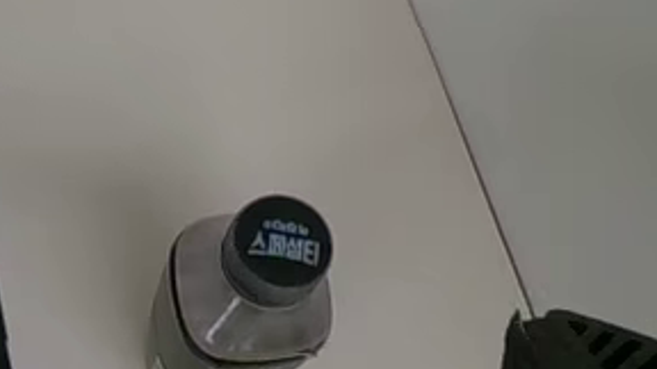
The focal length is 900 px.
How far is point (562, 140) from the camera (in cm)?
50.3
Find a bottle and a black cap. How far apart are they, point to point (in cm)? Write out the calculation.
Bottle: pixel (240, 310), depth ≈ 35.0 cm
Black cap: pixel (274, 247), depth ≈ 33.3 cm
Offset in the image plane ≈ 2.7 cm
Depth offset = 35.0 − 33.3 = 1.7 cm
Total distance = √(offset in the image plane² + depth offset²) = √(2.7² + 1.7²) = 3.2 cm
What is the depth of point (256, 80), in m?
0.56
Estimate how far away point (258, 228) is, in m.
0.33
